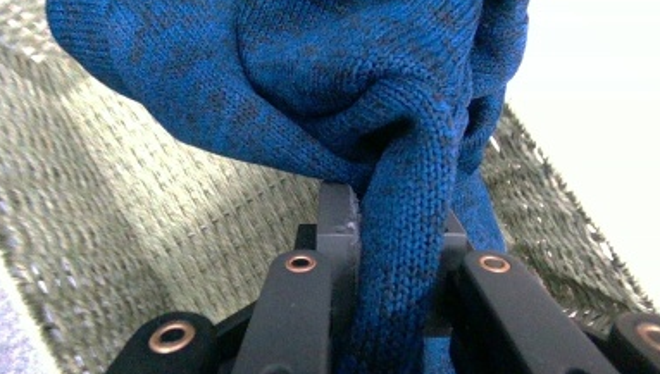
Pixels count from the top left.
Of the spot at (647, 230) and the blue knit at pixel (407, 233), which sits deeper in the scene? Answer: spot at (647, 230)
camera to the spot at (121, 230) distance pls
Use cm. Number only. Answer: 29
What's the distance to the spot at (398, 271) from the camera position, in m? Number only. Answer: 0.08
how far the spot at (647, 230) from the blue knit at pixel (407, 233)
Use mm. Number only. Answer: 321
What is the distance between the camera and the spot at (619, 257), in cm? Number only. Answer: 17
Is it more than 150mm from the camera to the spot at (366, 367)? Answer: no
